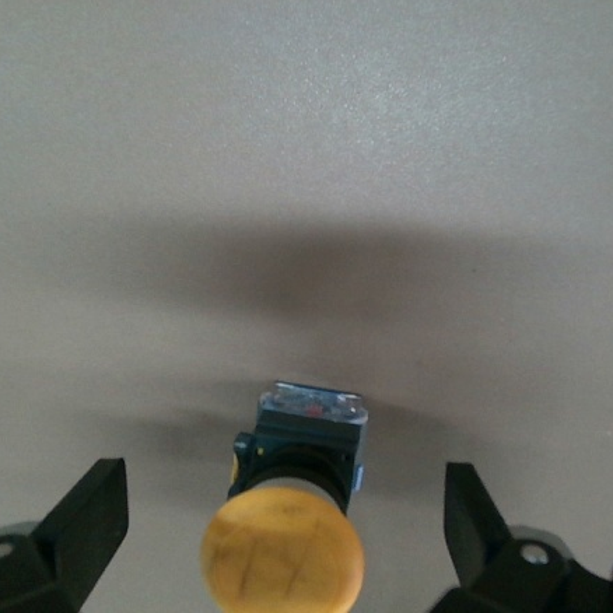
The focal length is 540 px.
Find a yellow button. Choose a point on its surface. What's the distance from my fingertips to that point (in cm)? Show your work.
Where the fingertips would meet: pixel (291, 476), depth ~ 16.4 cm
Yellow button: pixel (282, 550), depth ~ 12.1 cm
Forward = object depth - fingertip depth = 12.1 - 16.4 = -4.3 cm
Right of the fingertips ~ 0.1 cm
Down from the fingertips ~ 0.1 cm
Total distance = sqrt(forward**2 + right**2 + down**2) = sqrt((-4.3)**2 + 0.1**2 + 0.1**2) = 4.3 cm
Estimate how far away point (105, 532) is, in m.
0.14
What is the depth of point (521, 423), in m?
0.20
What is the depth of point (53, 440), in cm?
20.7
